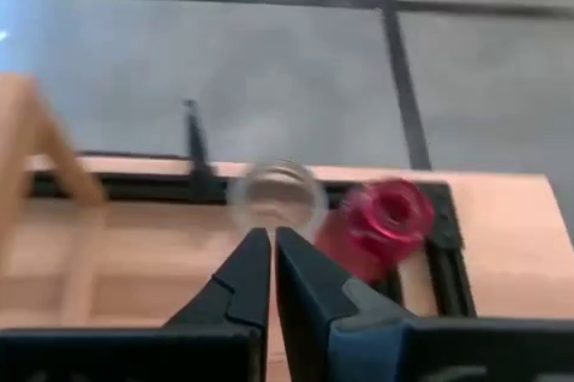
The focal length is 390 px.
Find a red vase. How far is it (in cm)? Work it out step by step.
Position in the image: (389, 216)
Opposite edges: (345, 197), (410, 253)
Span in pixels = √((410 - 345)² + (253 - 197)²) = 86 px
Physical span ≈ 4.8 cm
Distance = focal length · physical span / span in pixels = 390 · 4.8 / 86 = 21.8 cm
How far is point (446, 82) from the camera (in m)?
1.534
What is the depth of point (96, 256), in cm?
32.3
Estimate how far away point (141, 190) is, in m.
0.336
